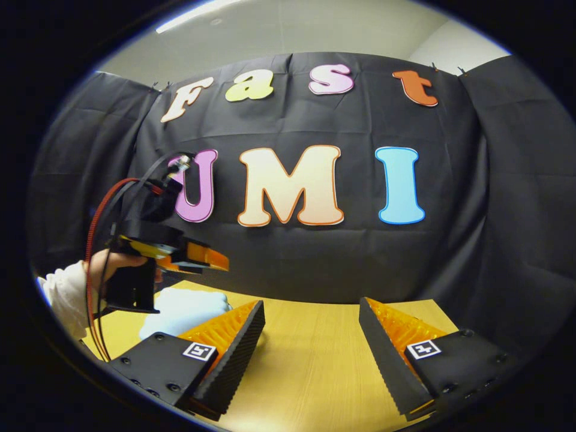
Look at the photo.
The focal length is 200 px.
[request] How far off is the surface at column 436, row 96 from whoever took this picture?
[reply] ~0.49 m
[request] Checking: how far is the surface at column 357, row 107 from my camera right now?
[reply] ~0.62 m
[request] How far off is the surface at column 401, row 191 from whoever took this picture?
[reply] ~0.55 m
